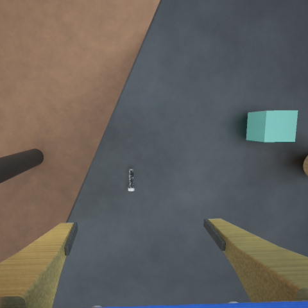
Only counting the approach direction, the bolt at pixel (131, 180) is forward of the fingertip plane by 10.1 centimetres.
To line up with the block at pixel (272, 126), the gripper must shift right.
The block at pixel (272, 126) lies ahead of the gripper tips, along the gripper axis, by 8.3 centimetres.
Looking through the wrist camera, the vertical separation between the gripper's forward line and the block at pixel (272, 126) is 4.8 centimetres up.
